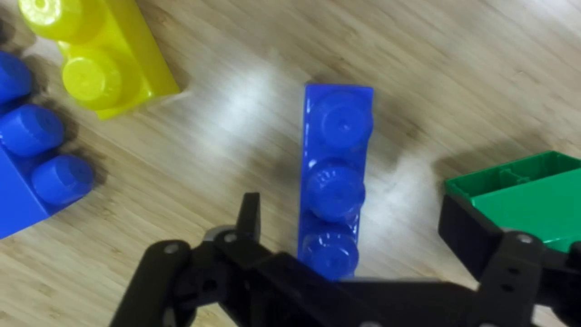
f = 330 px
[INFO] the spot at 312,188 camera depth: 5.9 in.
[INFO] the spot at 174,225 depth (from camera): 8.6 in.
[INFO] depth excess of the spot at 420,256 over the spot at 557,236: 1.7 in.
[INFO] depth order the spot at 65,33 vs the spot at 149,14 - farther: The spot at 149,14.
